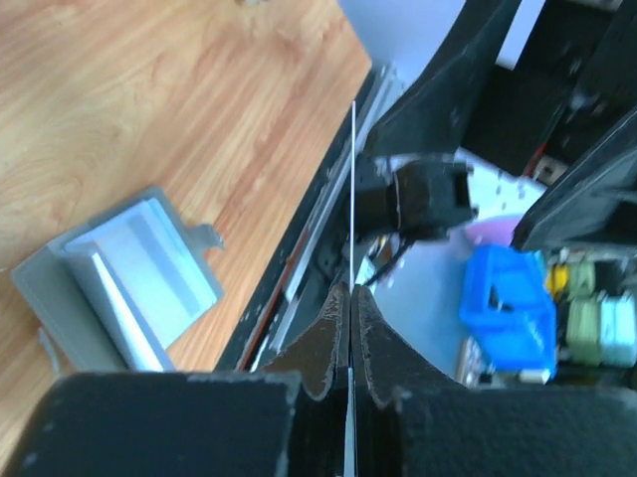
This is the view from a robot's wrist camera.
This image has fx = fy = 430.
viewer distance to pixel (x=355, y=82) = 23.7 inches
pixel (x=224, y=168) z-depth = 15.6 inches
estimated depth of pixel (x=607, y=52) = 6.7 inches
pixel (x=56, y=181) range from camera = 11.3 inches
distance from camera to pixel (x=131, y=94) = 13.3 inches
depth to pixel (x=488, y=94) = 8.4 inches
true distance pixel (x=131, y=94) to pixel (x=56, y=181) = 3.6 inches
